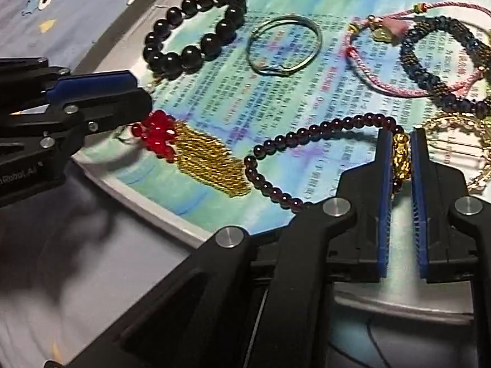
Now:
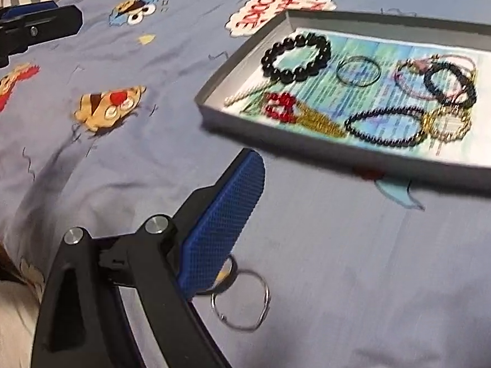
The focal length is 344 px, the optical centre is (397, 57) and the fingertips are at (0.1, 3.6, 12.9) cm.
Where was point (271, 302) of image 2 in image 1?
out of view
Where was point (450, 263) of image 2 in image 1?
out of view
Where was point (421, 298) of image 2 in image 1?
out of view
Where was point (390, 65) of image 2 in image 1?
[339, 29]
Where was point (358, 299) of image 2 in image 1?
out of view
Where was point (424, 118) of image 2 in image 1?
[401, 143]
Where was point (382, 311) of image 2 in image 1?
out of view
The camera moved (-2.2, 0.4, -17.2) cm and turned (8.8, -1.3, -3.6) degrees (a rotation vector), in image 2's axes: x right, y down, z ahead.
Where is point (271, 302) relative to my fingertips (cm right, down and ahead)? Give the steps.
Match in image 1: out of view, so can't triangulate
Depth by eye ≈ 16.9 cm
Right of the camera ≈ -8.2 cm
Down from the camera ≈ 15.8 cm
From the fingertips = (right, down, depth) - fingertips = (-8.2, 15.8, 16.9) - (0.1, 3.6, 12.9) = (-8.3, 12.2, 4.0) cm
Between the fingers? no
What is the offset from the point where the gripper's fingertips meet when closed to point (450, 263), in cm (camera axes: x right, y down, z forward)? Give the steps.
Match in image 1: out of view, so can't triangulate
Depth by eye ≈ 19.1 cm
Right of the camera ≈ 3.4 cm
Down from the camera ≈ 13.3 cm
From the fingertips = (right, down, depth) - fingertips = (3.4, 13.3, 19.1) - (0.1, 3.6, 12.9) = (3.3, 9.7, 6.2) cm
Between the fingers? no
